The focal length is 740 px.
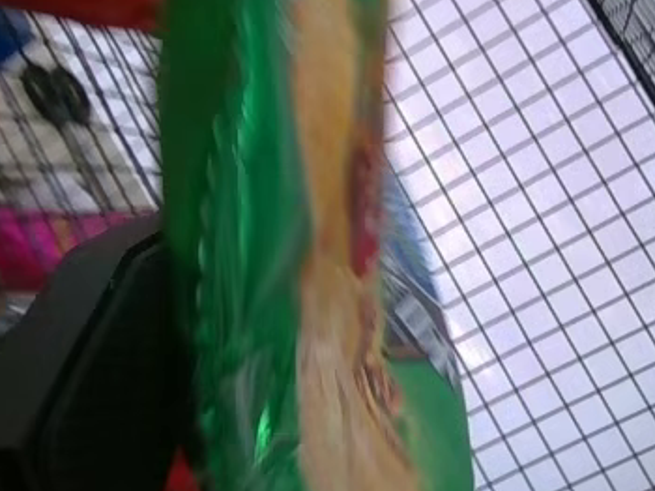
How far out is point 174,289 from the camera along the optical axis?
3.01 inches

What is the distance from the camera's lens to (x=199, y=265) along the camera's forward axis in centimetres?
7.4

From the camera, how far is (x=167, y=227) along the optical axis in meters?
0.075

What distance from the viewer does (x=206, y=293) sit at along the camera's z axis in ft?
0.245

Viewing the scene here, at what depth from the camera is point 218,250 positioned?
0.073 metres

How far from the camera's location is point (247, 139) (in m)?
0.071

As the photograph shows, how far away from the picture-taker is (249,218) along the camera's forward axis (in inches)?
2.89

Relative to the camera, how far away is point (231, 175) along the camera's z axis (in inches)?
2.81
